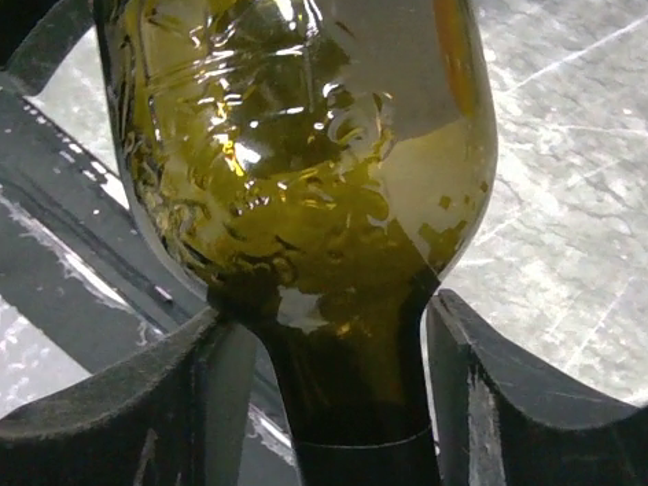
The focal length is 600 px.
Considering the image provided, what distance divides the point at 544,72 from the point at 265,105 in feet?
1.09

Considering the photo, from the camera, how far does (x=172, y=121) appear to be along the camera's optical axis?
0.364 feet

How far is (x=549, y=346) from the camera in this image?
1.274ft

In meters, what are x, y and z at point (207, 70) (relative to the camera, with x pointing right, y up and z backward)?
(-0.021, 0.031, -0.107)

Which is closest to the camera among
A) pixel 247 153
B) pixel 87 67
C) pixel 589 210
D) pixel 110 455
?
pixel 110 455

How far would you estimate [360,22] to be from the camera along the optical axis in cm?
10.4

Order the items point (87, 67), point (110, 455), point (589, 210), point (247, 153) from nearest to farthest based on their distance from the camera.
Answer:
point (110, 455) → point (247, 153) → point (589, 210) → point (87, 67)

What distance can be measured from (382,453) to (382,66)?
7.7cm

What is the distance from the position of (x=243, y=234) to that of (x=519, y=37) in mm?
340

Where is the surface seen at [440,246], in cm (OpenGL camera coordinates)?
(2.3, -0.1, -11.6)

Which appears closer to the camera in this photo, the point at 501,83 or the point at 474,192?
the point at 474,192

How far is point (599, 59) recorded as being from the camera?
378 mm

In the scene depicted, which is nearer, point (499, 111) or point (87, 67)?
point (499, 111)

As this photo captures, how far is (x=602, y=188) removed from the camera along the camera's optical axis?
38.0cm

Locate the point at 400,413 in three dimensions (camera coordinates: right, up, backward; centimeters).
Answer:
(1.6, -3.6, -12.5)

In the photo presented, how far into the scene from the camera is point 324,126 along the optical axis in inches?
4.12

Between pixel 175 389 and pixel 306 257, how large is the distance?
0.03m

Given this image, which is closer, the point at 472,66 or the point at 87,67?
the point at 472,66

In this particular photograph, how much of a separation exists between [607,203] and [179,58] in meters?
0.34

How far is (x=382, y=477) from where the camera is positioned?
0.12 metres

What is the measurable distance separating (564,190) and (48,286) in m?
0.36

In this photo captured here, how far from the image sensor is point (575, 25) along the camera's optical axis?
379mm

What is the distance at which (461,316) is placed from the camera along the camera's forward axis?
0.12 m
